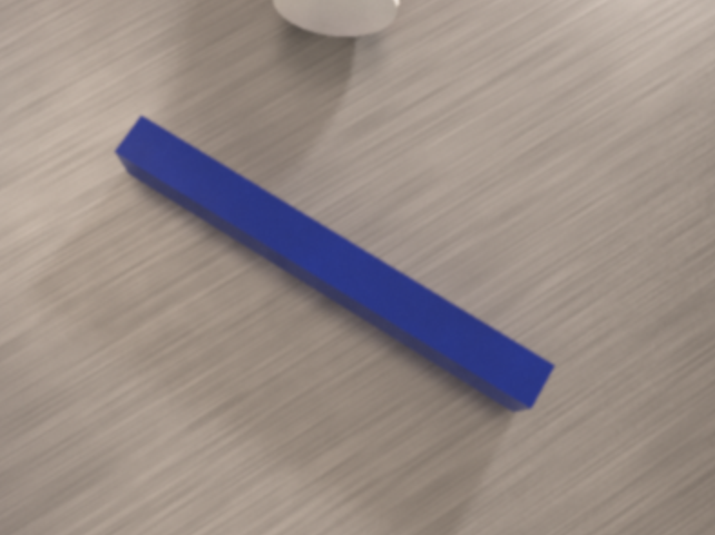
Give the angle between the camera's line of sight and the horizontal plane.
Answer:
77 degrees
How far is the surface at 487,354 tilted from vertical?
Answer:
90 degrees
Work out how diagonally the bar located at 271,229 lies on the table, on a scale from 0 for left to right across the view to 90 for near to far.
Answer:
31 degrees
